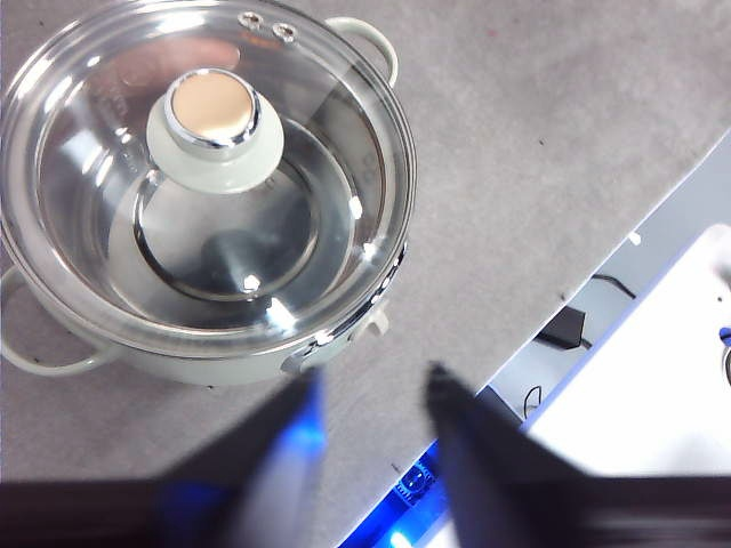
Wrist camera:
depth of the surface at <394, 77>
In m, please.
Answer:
roughly 0.371 meters
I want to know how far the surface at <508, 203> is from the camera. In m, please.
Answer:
roughly 0.506 meters
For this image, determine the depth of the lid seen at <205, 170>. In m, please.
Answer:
roughly 0.269 meters
